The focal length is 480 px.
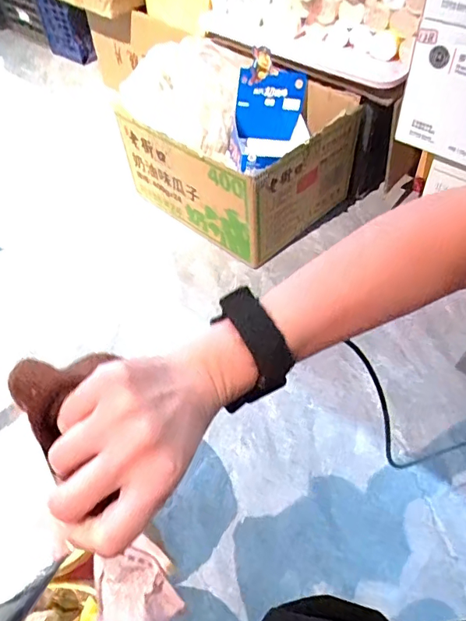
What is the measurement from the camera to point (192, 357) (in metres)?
0.290

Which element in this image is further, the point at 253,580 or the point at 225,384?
the point at 253,580

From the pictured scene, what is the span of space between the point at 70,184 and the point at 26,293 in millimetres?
370

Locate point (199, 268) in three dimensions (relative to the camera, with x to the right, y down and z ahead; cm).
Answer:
(-7.9, -9.9, 111.4)

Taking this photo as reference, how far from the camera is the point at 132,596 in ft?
1.323

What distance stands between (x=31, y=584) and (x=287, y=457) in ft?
2.103

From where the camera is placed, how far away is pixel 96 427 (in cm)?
24.4

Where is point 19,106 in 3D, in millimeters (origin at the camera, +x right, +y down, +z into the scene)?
(-815, -780, 1829)

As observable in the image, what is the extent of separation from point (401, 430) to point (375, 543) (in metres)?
0.201

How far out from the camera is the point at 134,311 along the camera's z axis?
1040mm

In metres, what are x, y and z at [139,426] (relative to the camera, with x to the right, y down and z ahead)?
(-0.047, 0.058, 0.239)

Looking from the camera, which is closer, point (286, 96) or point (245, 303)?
point (245, 303)

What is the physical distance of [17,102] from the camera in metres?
1.846

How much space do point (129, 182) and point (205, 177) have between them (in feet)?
1.162

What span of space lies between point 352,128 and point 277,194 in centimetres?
20.2

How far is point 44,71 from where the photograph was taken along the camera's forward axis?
1.889 meters

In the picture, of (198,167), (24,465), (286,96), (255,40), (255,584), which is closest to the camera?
(24,465)

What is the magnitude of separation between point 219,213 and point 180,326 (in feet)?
0.877

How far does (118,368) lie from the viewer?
0.254 meters

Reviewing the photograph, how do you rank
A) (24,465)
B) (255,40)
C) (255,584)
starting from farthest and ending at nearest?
(255,40), (255,584), (24,465)

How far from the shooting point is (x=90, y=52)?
180.7cm

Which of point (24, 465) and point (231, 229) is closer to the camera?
point (24, 465)

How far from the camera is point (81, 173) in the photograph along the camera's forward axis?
1328 mm
